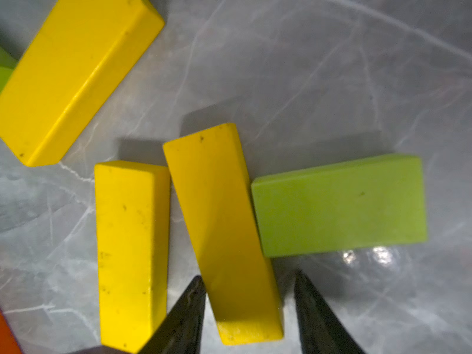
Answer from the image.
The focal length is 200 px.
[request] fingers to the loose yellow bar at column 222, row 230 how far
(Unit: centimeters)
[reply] ~3.3 centimeters
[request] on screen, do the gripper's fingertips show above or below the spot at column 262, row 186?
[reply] below
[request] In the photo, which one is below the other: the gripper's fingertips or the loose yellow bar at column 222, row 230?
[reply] the gripper's fingertips
